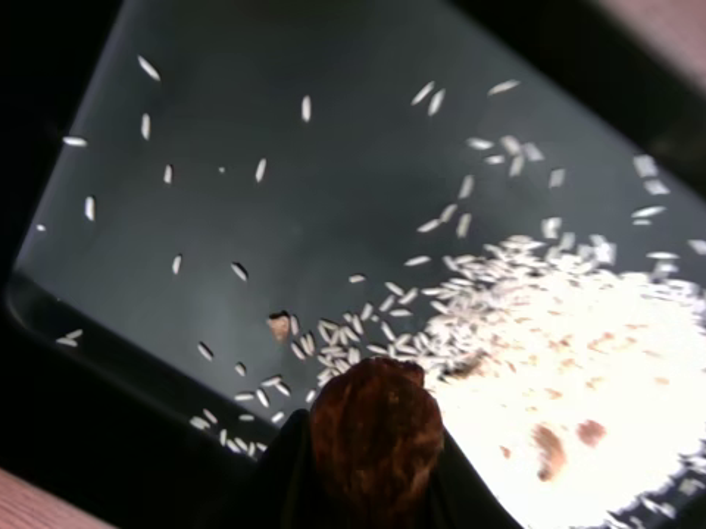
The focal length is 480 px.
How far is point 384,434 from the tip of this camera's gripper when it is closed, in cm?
2.5

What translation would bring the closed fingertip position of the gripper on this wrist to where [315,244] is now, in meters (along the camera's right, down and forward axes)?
(-0.013, -0.040, 0.055)

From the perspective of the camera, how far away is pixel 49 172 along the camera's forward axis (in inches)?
5.87

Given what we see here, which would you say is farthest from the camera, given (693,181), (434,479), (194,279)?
(194,279)

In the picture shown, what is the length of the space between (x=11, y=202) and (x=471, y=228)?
5.58 inches

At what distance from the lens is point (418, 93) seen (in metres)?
0.132

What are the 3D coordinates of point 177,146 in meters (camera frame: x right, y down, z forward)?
(-0.052, -0.035, 0.143)

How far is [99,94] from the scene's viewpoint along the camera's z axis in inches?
5.50

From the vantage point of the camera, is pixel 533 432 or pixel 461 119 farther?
pixel 533 432

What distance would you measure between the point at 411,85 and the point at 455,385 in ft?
0.317

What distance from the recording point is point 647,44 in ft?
0.403

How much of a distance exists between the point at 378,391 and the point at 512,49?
10.1 centimetres

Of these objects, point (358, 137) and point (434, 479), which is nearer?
point (434, 479)

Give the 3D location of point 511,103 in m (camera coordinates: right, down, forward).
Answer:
(0.044, -0.045, 0.131)

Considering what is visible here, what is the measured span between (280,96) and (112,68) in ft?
0.159

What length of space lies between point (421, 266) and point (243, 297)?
0.059 meters

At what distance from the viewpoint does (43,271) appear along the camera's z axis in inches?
6.40

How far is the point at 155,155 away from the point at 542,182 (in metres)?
0.115

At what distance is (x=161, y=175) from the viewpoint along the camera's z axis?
0.482 feet

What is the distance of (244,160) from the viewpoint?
0.470ft

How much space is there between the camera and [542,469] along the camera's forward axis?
167mm

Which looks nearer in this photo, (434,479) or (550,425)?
(434,479)

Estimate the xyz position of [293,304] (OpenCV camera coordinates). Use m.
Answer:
(-0.020, 0.013, 0.159)

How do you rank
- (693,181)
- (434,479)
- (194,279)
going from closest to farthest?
(434,479)
(693,181)
(194,279)

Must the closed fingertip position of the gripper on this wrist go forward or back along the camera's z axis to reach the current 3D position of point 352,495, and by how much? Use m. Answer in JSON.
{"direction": "back", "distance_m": 0.025}

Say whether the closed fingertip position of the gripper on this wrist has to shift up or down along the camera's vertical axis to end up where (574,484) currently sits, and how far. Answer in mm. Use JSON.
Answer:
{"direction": "down", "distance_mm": 46}

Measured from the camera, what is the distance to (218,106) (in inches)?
5.44
